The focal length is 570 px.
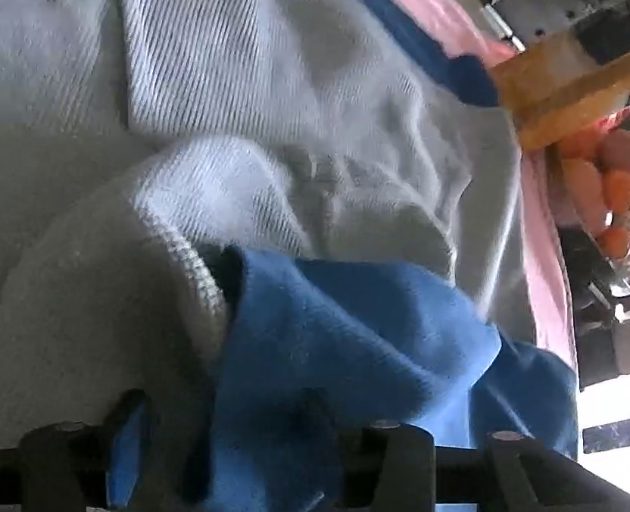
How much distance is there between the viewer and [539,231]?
484 millimetres

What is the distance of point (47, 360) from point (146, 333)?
27 millimetres

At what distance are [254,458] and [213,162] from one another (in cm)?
9.4

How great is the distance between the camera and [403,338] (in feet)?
0.654

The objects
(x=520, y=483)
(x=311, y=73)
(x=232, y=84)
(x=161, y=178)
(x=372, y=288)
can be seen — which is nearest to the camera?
(x=520, y=483)

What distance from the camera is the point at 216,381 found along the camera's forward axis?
0.474ft

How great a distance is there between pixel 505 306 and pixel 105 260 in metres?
0.292

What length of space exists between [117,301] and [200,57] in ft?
0.438

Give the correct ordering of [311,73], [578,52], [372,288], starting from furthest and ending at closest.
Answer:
[578,52] > [311,73] > [372,288]

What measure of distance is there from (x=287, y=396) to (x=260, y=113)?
142 millimetres

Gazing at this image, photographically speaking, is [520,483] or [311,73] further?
[311,73]

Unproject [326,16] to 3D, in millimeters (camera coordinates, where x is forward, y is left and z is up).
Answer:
(305, -10, 137)

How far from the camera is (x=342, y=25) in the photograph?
31.0 centimetres

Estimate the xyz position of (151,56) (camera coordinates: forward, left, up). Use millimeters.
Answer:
(206, 63, 79)

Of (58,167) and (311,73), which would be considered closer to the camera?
(58,167)

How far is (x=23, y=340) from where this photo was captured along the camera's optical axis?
0.415 feet

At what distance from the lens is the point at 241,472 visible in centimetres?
14.3

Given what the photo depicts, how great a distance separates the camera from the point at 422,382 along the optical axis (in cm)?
17.0

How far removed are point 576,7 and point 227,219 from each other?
7.803 feet

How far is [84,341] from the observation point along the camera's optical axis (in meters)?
0.134

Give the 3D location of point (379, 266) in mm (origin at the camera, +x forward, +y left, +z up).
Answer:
(207, -24, -4)

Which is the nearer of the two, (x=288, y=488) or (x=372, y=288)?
(x=288, y=488)

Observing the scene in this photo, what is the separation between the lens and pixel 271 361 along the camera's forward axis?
0.487 ft
